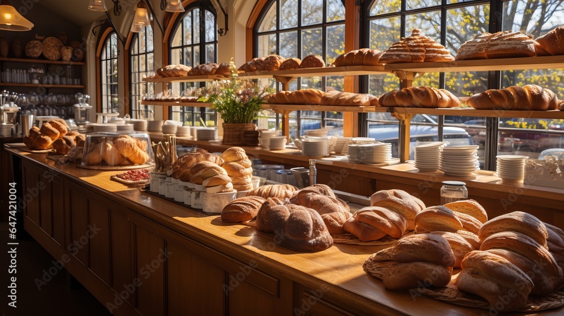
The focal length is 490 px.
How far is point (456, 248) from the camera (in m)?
1.33
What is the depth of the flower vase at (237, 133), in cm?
494.9
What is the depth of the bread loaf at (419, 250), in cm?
123.8
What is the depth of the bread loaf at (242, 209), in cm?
189.9
